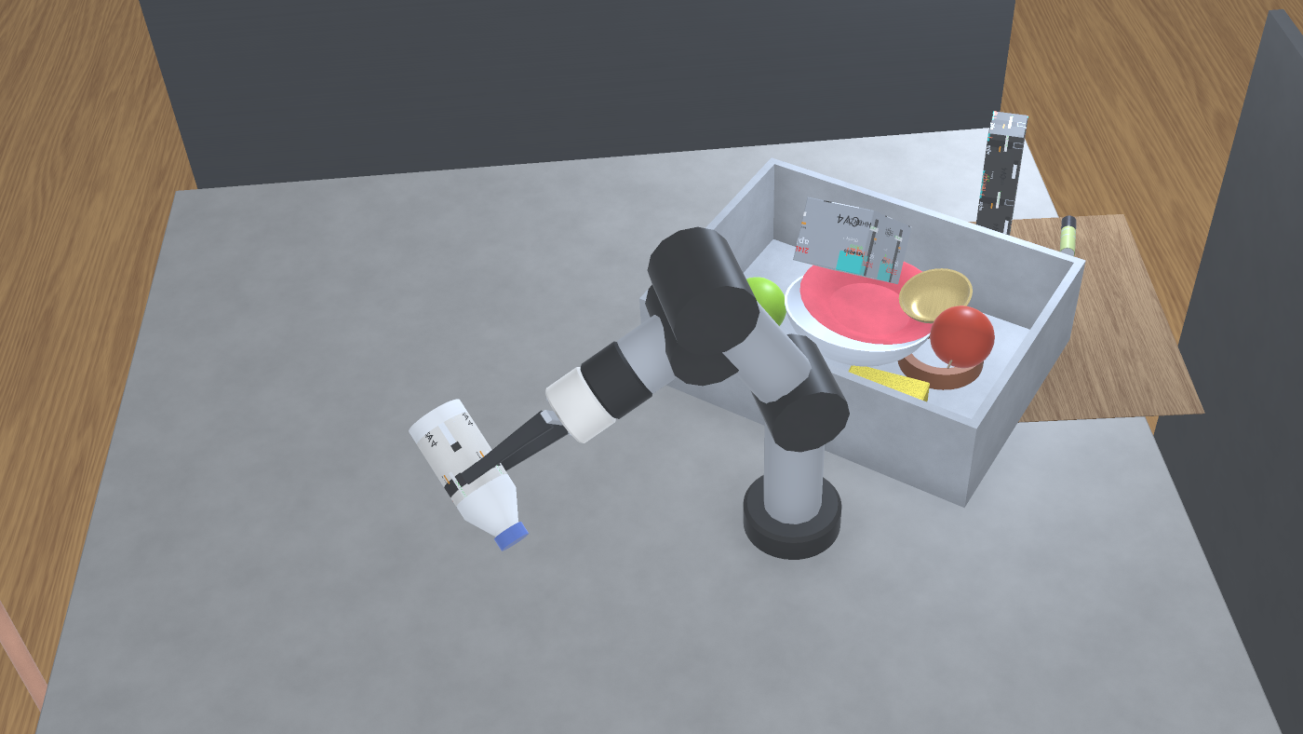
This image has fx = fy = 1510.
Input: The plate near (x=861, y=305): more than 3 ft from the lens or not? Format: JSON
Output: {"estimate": true}
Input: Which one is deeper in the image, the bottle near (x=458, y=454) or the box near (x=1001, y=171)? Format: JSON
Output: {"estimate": "box"}
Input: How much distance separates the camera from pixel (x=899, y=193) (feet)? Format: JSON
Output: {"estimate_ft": 6.5}
